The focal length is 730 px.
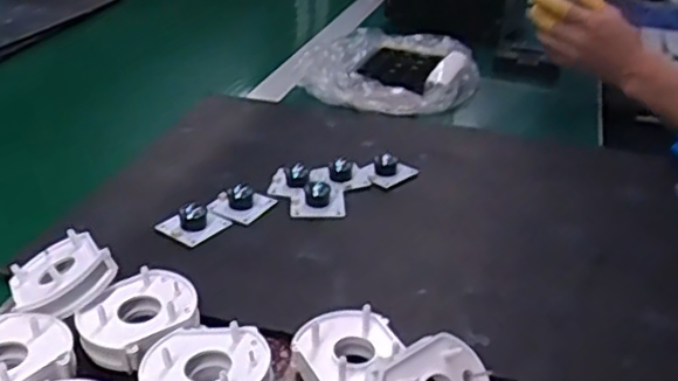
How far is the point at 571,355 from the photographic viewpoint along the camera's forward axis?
46.5 cm

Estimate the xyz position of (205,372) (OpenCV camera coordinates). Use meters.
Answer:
(-0.077, 0.104, 0.416)

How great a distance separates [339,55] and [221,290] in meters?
0.453

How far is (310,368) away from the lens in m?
0.412

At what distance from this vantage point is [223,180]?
0.651 meters

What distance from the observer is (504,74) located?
0.937m

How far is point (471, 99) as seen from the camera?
0.856 m

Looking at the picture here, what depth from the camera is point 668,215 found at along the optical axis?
0.625 metres

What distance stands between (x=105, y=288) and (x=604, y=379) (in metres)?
0.310

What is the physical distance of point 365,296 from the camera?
50.2 cm

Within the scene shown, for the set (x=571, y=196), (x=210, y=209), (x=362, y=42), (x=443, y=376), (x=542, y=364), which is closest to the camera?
(x=443, y=376)

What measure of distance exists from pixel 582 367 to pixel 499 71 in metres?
0.564

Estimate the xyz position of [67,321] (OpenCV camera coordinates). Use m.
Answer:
(-0.161, 0.078, 0.430)

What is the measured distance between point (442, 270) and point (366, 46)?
18.84 inches

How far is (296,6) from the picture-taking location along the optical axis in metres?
2.552

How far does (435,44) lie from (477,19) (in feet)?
0.307

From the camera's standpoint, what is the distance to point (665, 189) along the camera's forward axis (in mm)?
678

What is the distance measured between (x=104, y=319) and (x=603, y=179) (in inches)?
18.54

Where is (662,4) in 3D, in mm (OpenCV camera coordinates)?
(1069, -617, 2402)

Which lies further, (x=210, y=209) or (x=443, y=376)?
(x=210, y=209)

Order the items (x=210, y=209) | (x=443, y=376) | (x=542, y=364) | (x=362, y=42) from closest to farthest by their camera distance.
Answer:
1. (x=443, y=376)
2. (x=542, y=364)
3. (x=210, y=209)
4. (x=362, y=42)

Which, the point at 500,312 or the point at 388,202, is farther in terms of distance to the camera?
the point at 388,202

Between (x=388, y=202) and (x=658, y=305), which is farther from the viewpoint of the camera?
(x=388, y=202)
